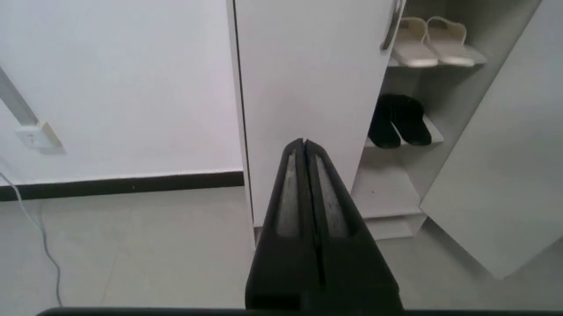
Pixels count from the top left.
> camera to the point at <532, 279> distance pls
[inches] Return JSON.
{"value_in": 31.8}
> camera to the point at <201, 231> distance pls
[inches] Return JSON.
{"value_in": 34.2}
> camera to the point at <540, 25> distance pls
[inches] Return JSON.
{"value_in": 17.4}
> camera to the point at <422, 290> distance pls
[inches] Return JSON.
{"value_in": 30.6}
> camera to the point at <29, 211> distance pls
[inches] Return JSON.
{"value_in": 35.5}
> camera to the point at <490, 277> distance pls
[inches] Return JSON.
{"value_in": 31.7}
